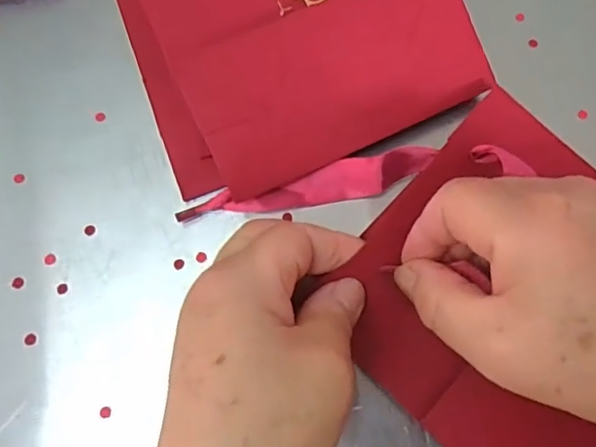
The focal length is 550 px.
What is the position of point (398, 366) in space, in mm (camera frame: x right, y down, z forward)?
(43, 60, 236)

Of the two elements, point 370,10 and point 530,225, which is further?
point 370,10

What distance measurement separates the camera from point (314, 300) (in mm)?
223

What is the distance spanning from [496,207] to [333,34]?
13.3 cm

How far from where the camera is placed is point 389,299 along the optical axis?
230 millimetres

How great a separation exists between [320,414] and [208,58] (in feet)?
0.540

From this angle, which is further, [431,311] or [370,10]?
[370,10]

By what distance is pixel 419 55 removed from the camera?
0.265 m

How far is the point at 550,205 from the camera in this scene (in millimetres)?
173

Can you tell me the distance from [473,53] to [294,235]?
5.25 inches

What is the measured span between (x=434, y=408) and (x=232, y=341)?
101mm

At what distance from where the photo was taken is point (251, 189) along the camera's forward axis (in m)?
0.262

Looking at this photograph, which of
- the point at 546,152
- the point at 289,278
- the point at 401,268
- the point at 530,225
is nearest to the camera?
the point at 530,225

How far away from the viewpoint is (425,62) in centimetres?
26.5

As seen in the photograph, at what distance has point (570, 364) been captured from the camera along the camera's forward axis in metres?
0.172

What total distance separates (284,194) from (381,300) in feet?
0.241

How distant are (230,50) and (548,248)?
0.168 meters

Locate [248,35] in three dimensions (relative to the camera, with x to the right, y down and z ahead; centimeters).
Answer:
(-2.3, -9.0, 26.1)

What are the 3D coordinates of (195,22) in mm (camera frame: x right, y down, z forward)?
(-47, -94, 256)

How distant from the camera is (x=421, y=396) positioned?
233 mm

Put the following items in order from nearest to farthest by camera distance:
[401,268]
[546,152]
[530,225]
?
[530,225] < [401,268] < [546,152]

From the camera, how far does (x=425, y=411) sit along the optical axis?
23.3 centimetres
